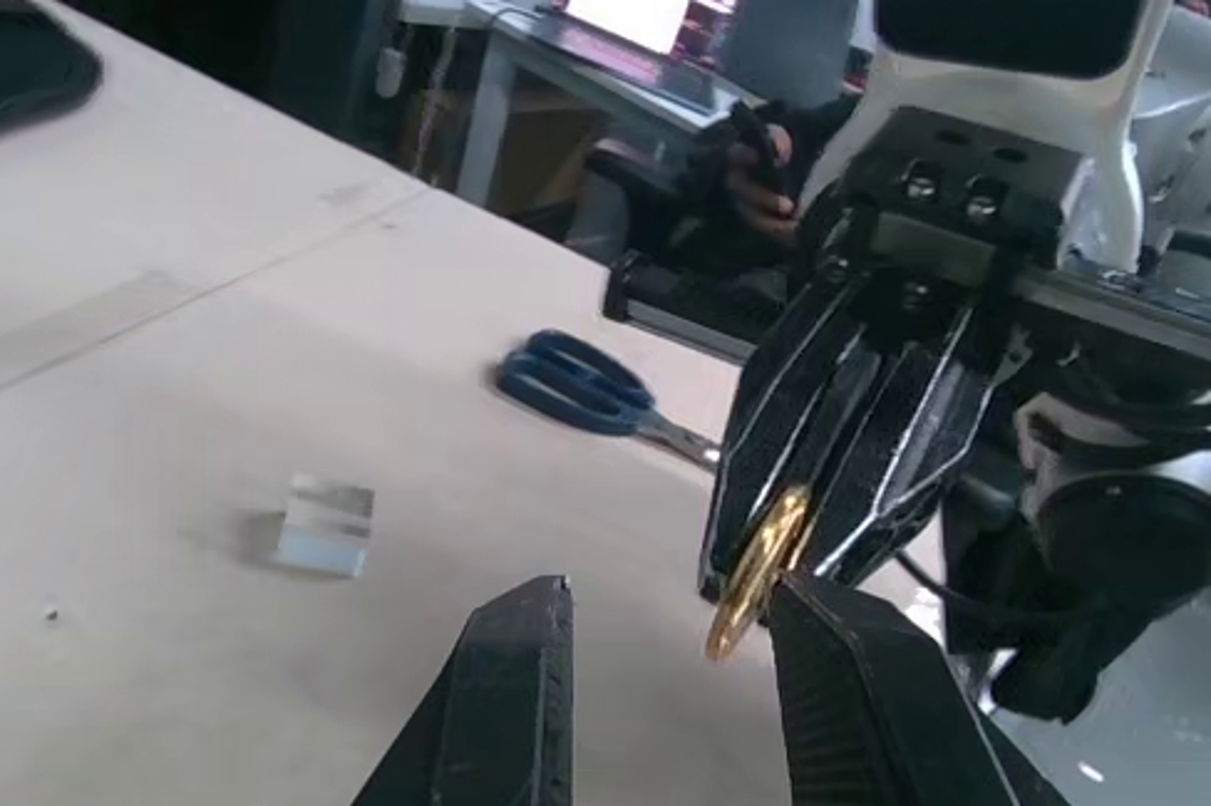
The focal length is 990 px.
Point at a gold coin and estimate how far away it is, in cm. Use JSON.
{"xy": [782, 534], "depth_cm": 12.6}
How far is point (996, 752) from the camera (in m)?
0.067
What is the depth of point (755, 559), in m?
0.124
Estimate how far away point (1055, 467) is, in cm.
31.8
